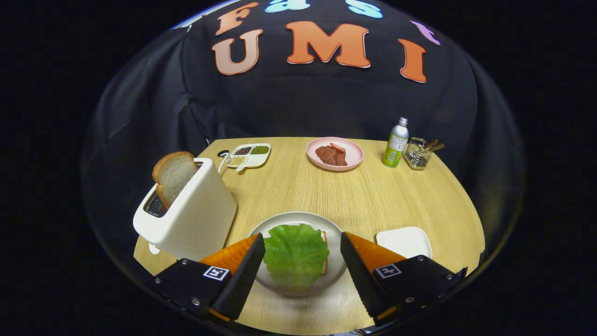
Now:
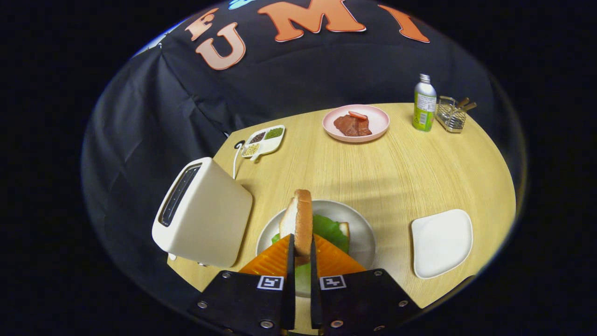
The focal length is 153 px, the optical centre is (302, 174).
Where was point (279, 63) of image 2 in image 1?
[281, 84]
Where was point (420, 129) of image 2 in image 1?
[388, 165]
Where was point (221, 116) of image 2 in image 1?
[208, 121]
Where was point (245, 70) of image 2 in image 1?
[247, 82]
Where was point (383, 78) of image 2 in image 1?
[367, 116]
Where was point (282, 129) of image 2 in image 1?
[268, 148]
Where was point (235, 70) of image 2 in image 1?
[238, 79]
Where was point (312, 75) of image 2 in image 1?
[305, 103]
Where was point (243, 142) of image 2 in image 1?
[228, 152]
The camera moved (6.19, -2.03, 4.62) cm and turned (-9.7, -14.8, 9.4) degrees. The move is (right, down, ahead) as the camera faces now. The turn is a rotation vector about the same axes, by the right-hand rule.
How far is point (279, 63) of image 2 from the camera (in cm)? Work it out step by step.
Match in image 1: (281, 84)
Lens distortion: too large to triangulate
Estimated depth ≈ 49.7 cm
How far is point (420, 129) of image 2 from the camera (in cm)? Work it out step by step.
Match in image 1: (388, 165)
Lens distortion: too large to triangulate
Estimated depth ≈ 33.7 cm
